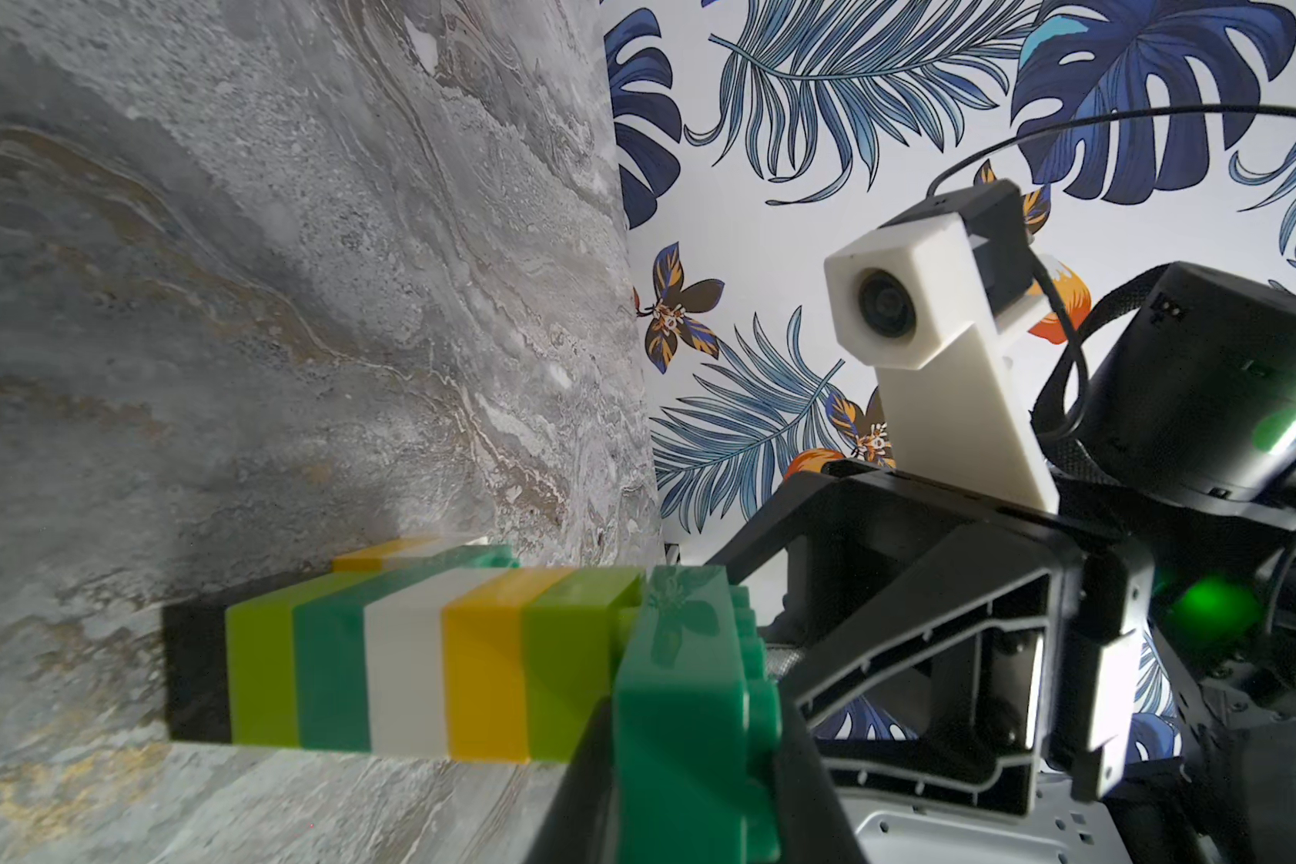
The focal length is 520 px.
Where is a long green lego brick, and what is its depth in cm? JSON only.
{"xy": [695, 701], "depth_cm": 7.0}
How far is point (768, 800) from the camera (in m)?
0.073
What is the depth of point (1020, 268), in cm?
16.2
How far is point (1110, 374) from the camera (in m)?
0.181
